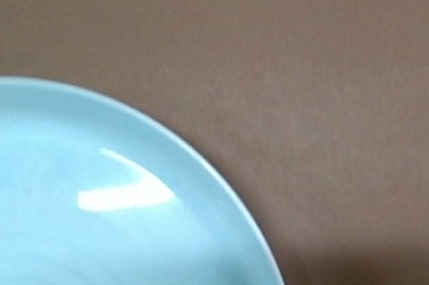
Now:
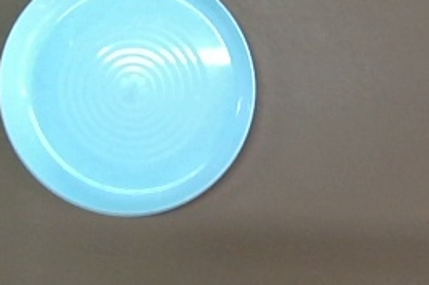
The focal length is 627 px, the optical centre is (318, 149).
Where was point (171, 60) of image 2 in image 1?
out of view
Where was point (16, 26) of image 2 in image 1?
out of view
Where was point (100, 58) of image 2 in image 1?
out of view
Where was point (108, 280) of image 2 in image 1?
out of view
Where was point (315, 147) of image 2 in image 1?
out of view
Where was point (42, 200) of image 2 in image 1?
out of view
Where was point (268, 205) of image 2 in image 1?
out of view
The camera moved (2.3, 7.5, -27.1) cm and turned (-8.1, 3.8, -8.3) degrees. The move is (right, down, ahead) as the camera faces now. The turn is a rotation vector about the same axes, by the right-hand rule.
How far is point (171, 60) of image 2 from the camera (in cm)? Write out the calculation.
Match in image 1: out of view, so can't triangulate
Depth ≈ 46.7 cm
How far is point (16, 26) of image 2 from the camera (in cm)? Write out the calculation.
Match in image 1: out of view, so can't triangulate
Depth ≈ 45.3 cm
